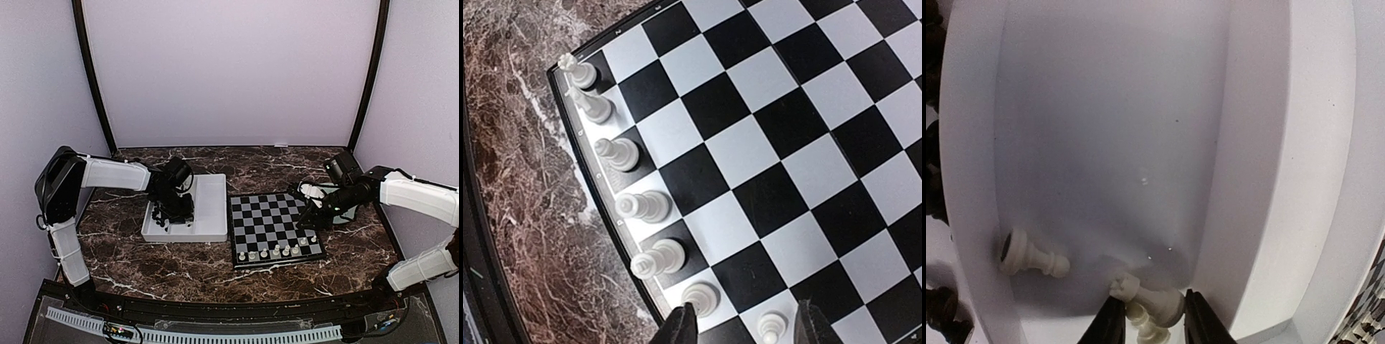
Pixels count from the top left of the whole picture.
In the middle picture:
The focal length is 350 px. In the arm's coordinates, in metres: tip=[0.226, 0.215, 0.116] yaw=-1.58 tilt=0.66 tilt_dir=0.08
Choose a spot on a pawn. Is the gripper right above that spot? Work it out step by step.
Pawn: pixel (774, 326)
Where the gripper would land: (757, 274)
Offset right in the image ≈ 0.008 m
Offset up in the image ≈ -0.030 m
Image right, in the arm's axes = (cos(yaw), sin(yaw)) = (cos(-1.58), sin(-1.58)) = (-0.009, -1.000)
Image up, in the arm's axes = (-sin(yaw), cos(yaw)) = (1.000, -0.009)
Move = offset right * image right + offset up * image up = 0.008 * (-0.009, -1.000) + (-0.030) * (1.000, -0.009) = (-0.030, -0.008) m
Target = tip + move = (0.226, 0.215) + (-0.030, -0.008) = (0.196, 0.207) m
Length of the move = sqrt((-0.030)^2 + (-0.008)^2) = 0.031 m
Lined up (within 0.02 m)? 0.031 >= 0.02, so no
